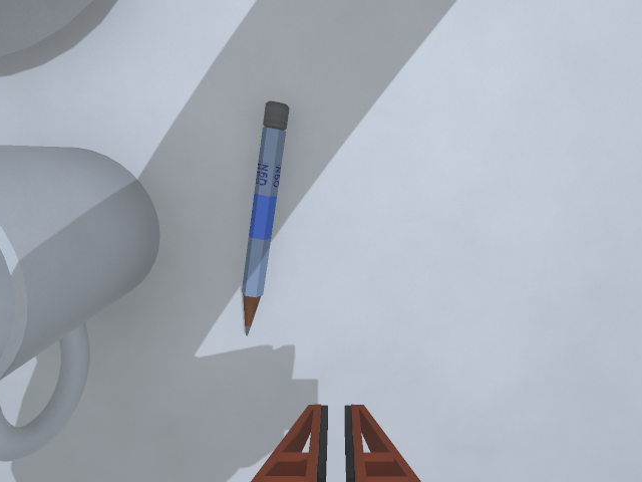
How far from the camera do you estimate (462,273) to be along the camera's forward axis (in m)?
0.172

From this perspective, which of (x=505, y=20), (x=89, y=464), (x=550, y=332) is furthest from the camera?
(x=89, y=464)

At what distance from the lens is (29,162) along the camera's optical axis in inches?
4.70

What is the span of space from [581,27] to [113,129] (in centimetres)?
19.3

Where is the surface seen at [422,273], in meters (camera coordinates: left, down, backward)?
(-0.046, 0.015, -0.172)

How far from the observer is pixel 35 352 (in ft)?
0.372

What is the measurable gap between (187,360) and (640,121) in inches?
8.87

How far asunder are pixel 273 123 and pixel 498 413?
0.172 meters

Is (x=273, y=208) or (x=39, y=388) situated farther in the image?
(x=39, y=388)

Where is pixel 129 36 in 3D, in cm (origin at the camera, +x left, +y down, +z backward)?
(7.5, -8.0, -15.4)

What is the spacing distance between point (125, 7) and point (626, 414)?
0.289 m

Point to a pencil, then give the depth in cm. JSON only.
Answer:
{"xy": [264, 206], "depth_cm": 15.9}

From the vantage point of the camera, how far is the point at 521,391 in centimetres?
18.4

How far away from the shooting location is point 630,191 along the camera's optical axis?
162 mm

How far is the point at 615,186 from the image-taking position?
0.162 meters

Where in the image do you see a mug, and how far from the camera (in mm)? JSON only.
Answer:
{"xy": [54, 258], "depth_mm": 107}

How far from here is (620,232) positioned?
0.545 feet

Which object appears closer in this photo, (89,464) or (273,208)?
(273,208)

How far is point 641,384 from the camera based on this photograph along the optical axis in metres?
0.182
